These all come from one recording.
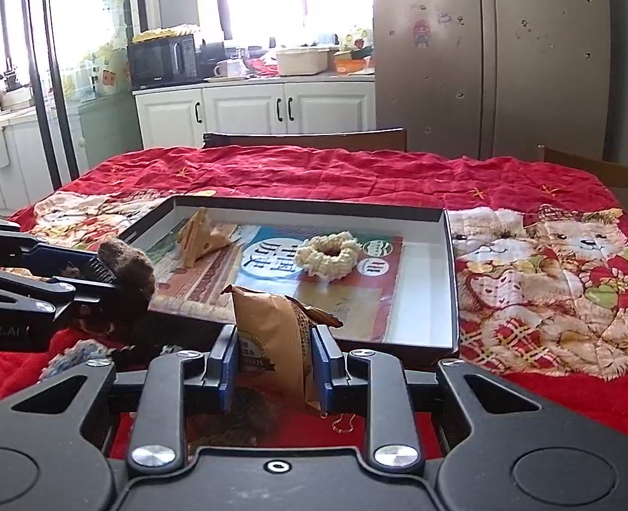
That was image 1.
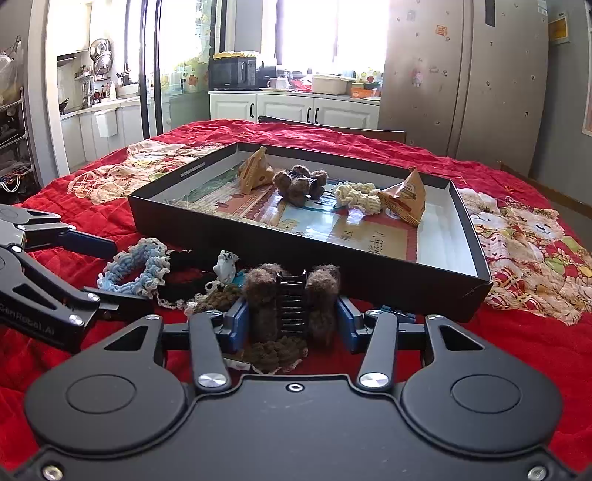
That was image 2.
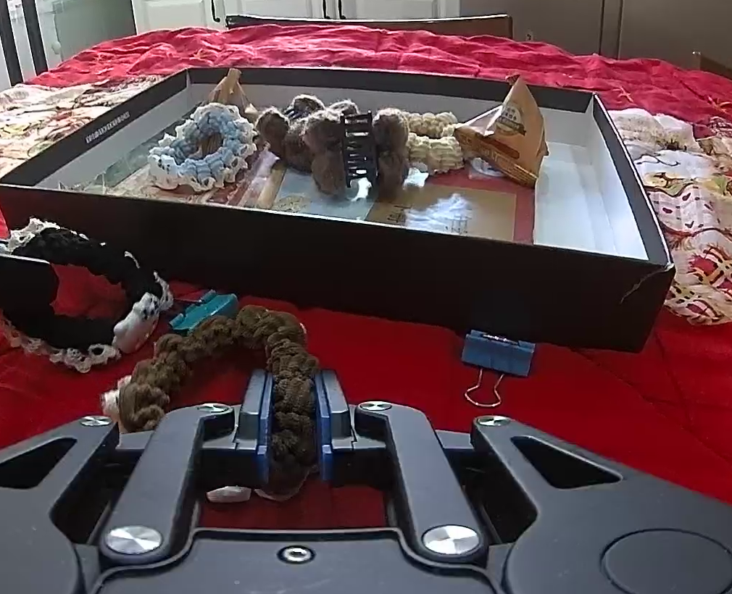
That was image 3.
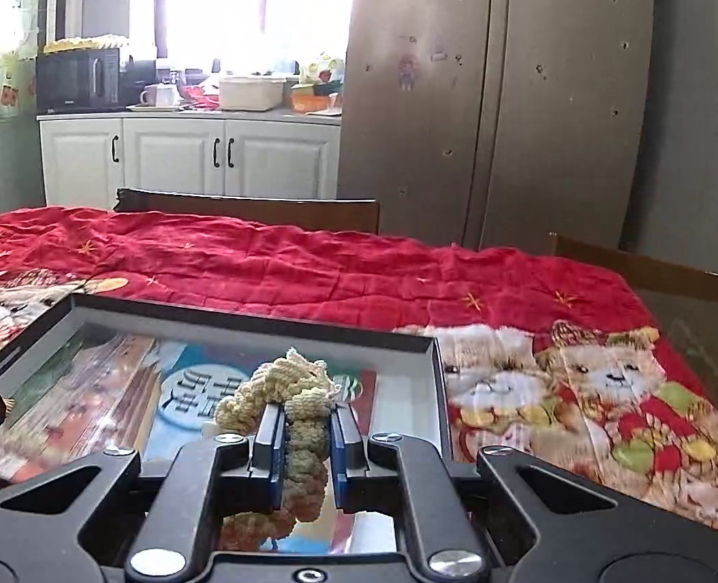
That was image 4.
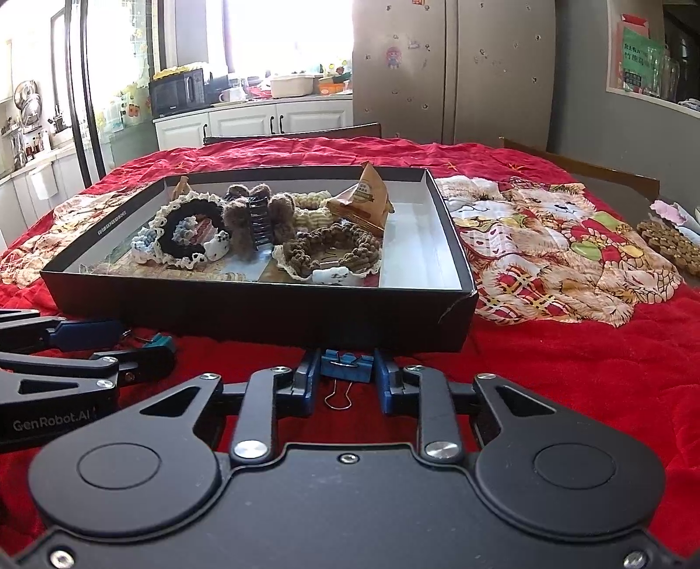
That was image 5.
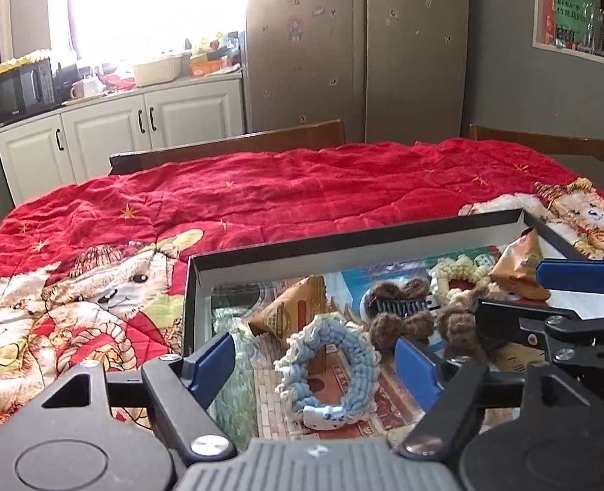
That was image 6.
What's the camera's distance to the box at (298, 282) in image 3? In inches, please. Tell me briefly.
I'd say 8.4 inches.
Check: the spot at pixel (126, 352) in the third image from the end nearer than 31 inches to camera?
Yes
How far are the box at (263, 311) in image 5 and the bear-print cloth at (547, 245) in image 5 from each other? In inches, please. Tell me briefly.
Approximately 10.2 inches.
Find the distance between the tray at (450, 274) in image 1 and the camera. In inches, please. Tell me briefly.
12.6 inches.
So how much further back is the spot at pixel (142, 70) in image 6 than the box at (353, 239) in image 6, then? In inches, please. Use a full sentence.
The spot at pixel (142, 70) in image 6 is farther by 46.9 inches.
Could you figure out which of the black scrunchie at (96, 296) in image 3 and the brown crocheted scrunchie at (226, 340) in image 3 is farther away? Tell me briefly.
That would be the black scrunchie.
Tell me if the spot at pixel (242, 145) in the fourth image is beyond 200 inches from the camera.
No
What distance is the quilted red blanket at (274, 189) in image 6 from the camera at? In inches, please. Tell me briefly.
I'd say 17.3 inches.
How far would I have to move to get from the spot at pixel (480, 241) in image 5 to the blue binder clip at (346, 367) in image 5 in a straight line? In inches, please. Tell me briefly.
I'd say 7.4 inches.
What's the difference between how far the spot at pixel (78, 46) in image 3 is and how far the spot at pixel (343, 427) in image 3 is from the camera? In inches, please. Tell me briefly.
It's 65.0 inches farther away.
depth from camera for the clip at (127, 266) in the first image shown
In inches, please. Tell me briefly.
About 7.7 inches from the camera.
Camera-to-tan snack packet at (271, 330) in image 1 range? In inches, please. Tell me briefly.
Roughly 5.4 inches from the viewpoint.
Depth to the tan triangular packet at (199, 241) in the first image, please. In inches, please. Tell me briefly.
It's roughly 15.6 inches from the lens.
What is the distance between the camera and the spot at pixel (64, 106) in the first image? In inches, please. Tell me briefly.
Estimated at 66.1 inches.
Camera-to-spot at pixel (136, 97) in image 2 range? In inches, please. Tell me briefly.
I'd estimate 83.0 inches.
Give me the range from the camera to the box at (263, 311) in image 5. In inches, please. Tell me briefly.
Roughly 6.4 inches from the viewpoint.
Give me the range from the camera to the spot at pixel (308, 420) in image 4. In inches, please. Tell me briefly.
It's about 5.4 inches away.
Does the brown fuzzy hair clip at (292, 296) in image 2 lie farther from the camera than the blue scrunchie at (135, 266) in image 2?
No
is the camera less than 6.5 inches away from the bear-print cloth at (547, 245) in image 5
No
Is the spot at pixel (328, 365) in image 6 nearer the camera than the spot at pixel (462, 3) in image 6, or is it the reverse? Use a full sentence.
The spot at pixel (328, 365) in image 6 is the nearer one.
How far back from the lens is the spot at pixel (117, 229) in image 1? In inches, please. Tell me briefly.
About 19.5 inches from the camera.
